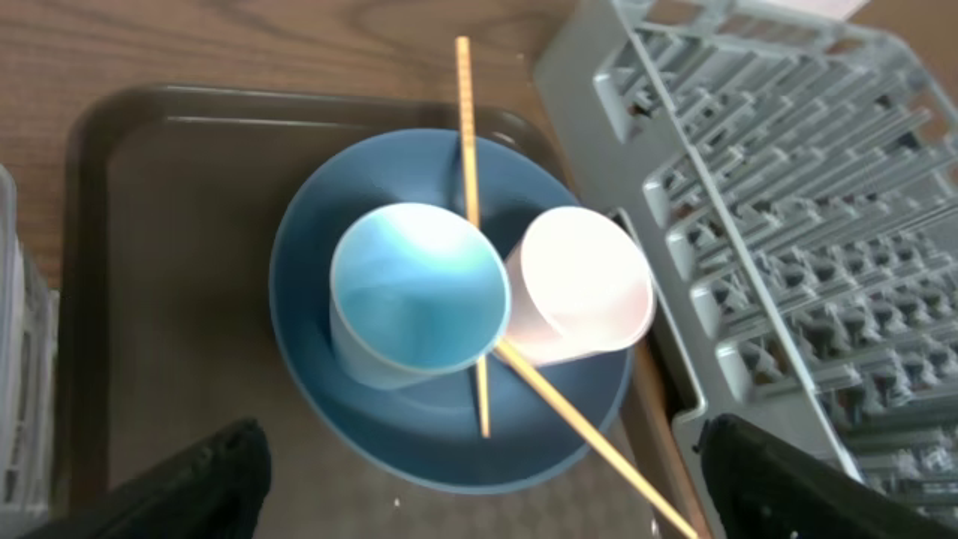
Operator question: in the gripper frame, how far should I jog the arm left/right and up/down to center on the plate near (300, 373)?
80 mm to the left and 63 mm down
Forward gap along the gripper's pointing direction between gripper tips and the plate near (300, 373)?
roughly 101 mm
